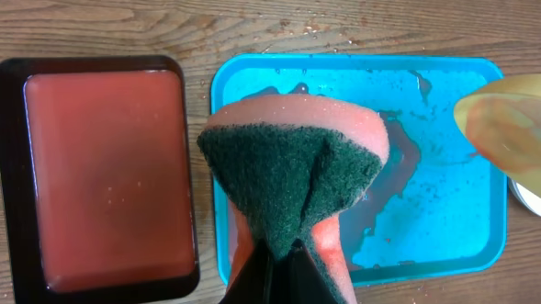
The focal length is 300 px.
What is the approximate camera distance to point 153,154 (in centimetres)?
35.9

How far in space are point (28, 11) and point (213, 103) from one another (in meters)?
0.227

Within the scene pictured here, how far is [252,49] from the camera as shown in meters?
0.374

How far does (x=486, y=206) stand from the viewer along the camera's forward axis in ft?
1.424

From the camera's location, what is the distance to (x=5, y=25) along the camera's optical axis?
334mm

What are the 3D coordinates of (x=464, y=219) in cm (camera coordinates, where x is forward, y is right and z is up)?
(43.0, 28.5, -10.0)

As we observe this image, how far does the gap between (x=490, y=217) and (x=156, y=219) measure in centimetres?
47.3

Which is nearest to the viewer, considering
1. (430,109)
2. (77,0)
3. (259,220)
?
(259,220)

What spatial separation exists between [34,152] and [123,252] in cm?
15.1

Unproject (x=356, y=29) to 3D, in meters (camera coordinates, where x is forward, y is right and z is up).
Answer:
(0.393, 0.116, 0.164)

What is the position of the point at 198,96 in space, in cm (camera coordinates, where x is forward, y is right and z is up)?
(36.8, -8.8, 6.8)

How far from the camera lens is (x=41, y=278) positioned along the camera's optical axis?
1.129 ft

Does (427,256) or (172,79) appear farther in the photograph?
(427,256)

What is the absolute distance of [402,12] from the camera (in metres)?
0.402

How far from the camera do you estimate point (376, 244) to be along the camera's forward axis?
0.411 metres

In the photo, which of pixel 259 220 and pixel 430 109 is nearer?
pixel 259 220

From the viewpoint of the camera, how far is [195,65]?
0.365m

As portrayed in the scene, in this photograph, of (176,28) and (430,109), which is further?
(430,109)

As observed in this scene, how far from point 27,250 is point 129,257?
10.2 cm

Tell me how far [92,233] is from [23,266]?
0.220 feet

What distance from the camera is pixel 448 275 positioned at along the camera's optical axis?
43.2 cm

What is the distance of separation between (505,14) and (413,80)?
184 mm

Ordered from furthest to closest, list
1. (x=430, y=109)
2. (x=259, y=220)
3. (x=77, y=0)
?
1. (x=430, y=109)
2. (x=77, y=0)
3. (x=259, y=220)
